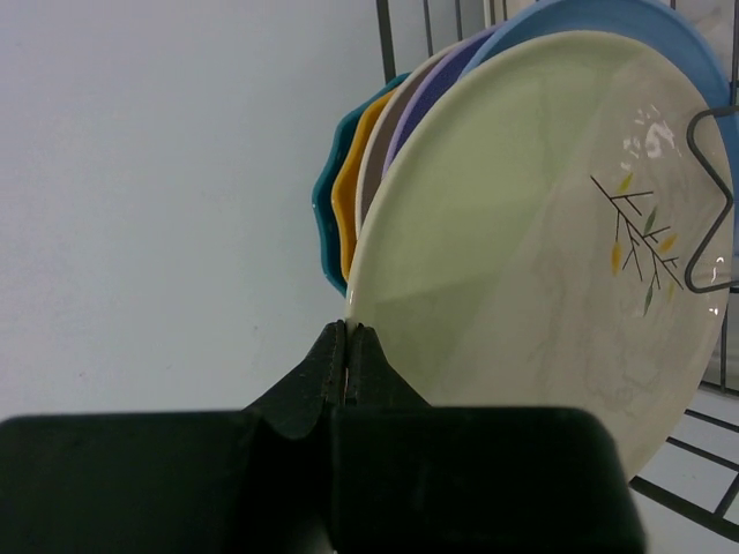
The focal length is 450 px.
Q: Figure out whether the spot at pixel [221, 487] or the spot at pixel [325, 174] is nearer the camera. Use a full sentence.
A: Measured from the camera, the closer of the spot at pixel [325, 174] and the spot at pixel [221, 487] is the spot at pixel [221, 487].
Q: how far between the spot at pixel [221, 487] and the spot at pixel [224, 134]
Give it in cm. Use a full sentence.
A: The real-world distance between the spot at pixel [221, 487] and the spot at pixel [224, 134] is approximately 41.1 cm.
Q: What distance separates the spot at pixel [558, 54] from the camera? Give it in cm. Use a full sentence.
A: Looking through the camera, the spot at pixel [558, 54] is about 15.5 cm away.
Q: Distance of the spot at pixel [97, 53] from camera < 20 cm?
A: No.
